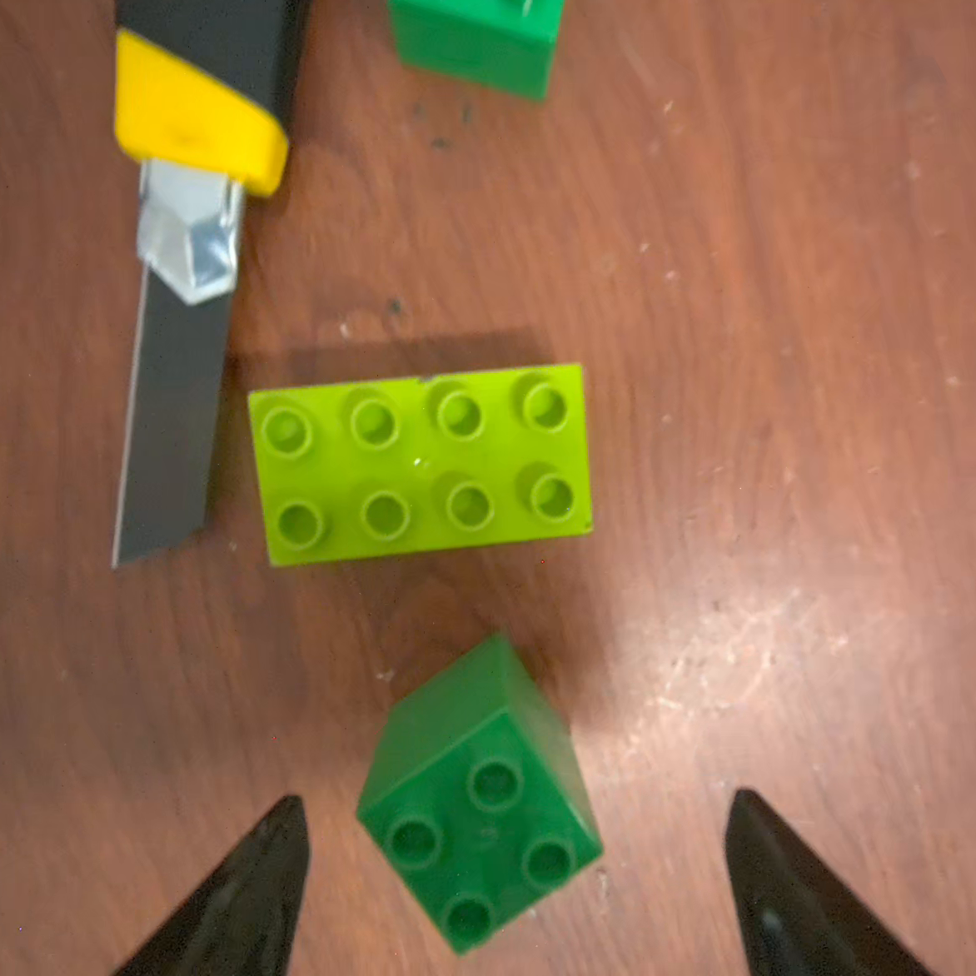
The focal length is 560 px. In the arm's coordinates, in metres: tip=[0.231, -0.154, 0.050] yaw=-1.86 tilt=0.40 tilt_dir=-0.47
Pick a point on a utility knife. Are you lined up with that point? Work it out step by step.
Utility knife: pixel (201, 80)
Spot straight below the gripper: (524, 809)
Gap right in the picture ≈ -0.057 m
Gap up in the picture ≈ 0.122 m
Picture right, in the arm's axes = (cos(yaw), sin(yaw)) = (cos(-1.86), sin(-1.86)) = (-0.285, -0.958)
Picture up, in the arm's axes = (-sin(yaw), cos(yaw)) = (0.958, -0.285)
Move = gap right · picture right + gap up · picture up = -0.057 · (-0.285, -0.958) + 0.122 · (0.958, -0.285) = (0.133, 0.020) m
Target = tip + move = (0.231, -0.154) + (0.133, 0.020) = (0.364, -0.134) m
Length of the move = √(0.133² + 0.020²) = 0.134 m
Lined up (within 0.02 m)? 0.134 ≥ 0.02, so no
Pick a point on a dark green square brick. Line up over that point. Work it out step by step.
Dark green square brick: pixel (479, 834)
Spot straight below the gripper: (524, 809)
Gap right in the picture ≈ -0.007 m
Gap up in the picture ≈ -0.003 m
Picture right, in the arm's axes = (cos(yaw), sin(yaw)) = (cos(-1.86), sin(-1.86)) = (-0.285, -0.958)
Picture up, in the arm's axes = (-sin(yaw), cos(yaw)) = (0.958, -0.285)
Move = gap right · picture right + gap up · picture up = -0.007 · (-0.285, -0.958) + (-0.003) · (0.958, -0.285) = (-0.001, 0.008) m
Target = tip + move = (0.231, -0.154) + (-0.001, 0.008) = (0.230, -0.146) m
Length of the move = √((-0.001)² + 0.008²) = 0.008 m
Lined up before moving (within 0.02 m)? 0.008 < 0.02, so yes
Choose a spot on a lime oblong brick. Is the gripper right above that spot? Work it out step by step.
Lime oblong brick: pixel (424, 465)
Spot straight below the gripper: (524, 809)
Gap right in the picture ≈ -0.017 m
Gap up in the picture ≈ 0.054 m
Picture right, in the arm's axes = (cos(yaw), sin(yaw)) = (cos(-1.86), sin(-1.86)) = (-0.285, -0.958)
Picture up, in the arm's axes = (-sin(yaw), cos(yaw)) = (0.958, -0.285)
Move = gap right · picture right + gap up · picture up = -0.017 · (-0.285, -0.958) + 0.054 · (0.958, -0.285) = (0.057, 0.001) m
Target = tip + move = (0.231, -0.154) + (0.057, 0.001) = (0.288, -0.153) m
Length of the move = √(0.057² + 0.001²) = 0.057 m
Lined up (within 0.02 m)? 0.057 ≥ 0.02, so no
